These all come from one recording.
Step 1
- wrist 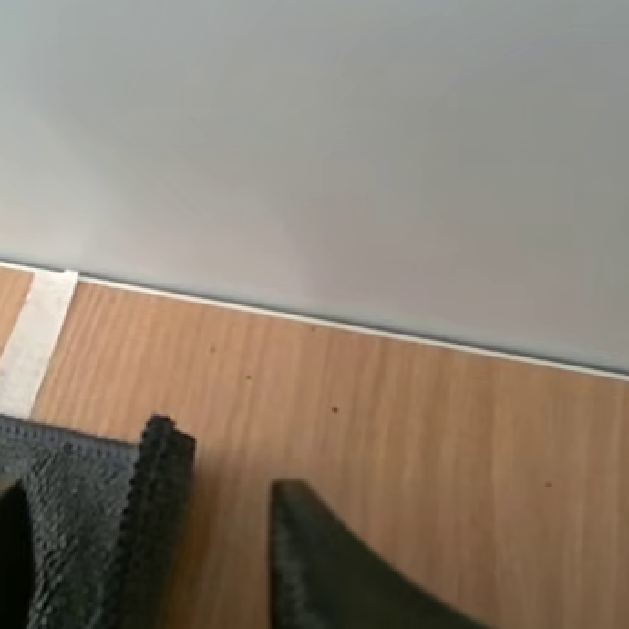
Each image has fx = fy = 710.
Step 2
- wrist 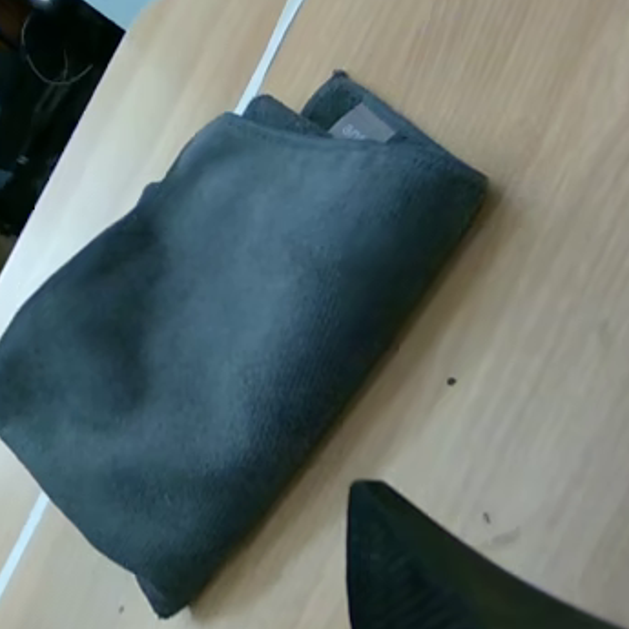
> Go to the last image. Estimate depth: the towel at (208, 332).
Around 313 mm.
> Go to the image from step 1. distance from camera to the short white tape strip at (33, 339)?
About 167 mm.
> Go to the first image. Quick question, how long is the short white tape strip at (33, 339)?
It comes to about 36 mm.
